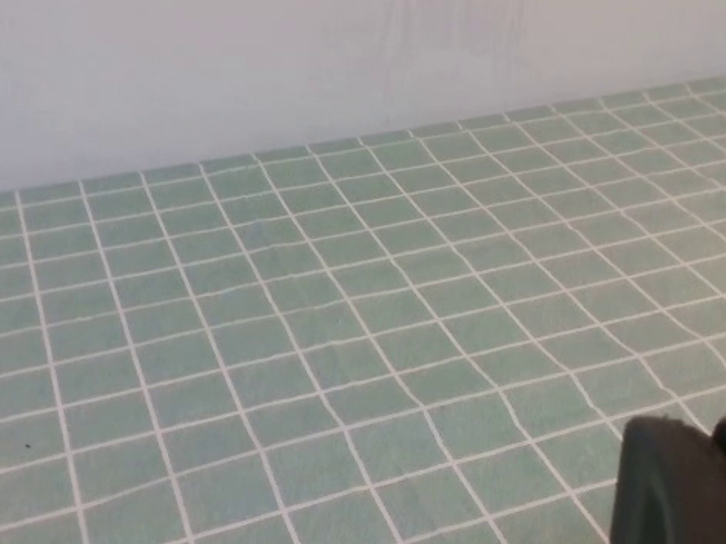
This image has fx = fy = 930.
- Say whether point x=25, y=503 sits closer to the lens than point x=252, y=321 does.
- Yes
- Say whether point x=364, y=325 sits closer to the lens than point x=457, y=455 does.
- No
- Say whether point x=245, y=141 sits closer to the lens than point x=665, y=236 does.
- No
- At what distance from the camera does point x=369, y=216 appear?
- The depth is 0.704 m.
